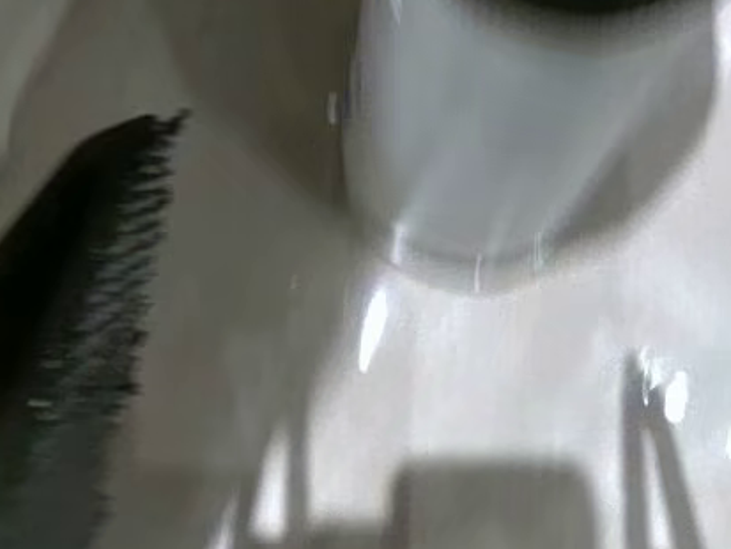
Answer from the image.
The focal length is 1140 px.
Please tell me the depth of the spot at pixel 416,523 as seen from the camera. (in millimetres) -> 279 millimetres
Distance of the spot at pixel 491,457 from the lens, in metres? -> 0.284 metres
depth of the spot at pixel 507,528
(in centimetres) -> 28.0 centimetres
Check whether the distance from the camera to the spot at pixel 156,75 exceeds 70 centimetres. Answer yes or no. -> no
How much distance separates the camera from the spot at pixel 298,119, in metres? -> 0.305 metres
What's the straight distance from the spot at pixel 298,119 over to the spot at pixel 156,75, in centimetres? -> 4.0 centimetres
